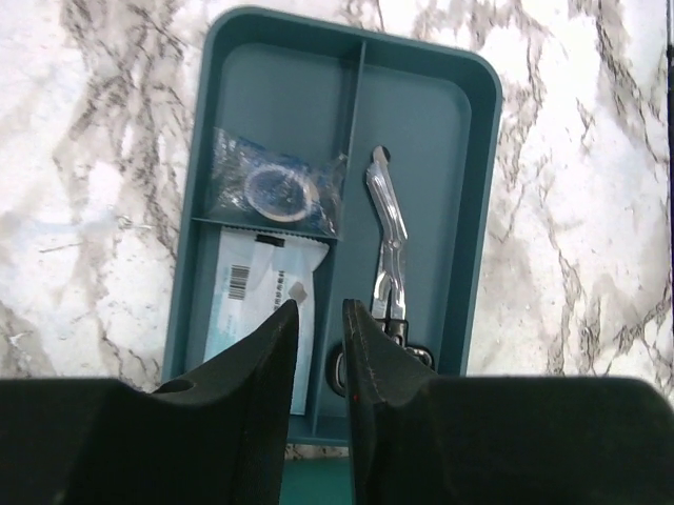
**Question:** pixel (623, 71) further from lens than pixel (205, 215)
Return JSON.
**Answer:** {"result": true}

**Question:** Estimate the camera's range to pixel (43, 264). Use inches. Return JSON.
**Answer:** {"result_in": 8.6}

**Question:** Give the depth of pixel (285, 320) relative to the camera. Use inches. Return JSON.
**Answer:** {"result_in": 4.7}

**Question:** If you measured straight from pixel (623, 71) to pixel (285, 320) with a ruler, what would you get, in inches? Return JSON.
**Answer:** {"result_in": 11.1}

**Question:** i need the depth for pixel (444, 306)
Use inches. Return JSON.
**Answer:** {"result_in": 9.8}

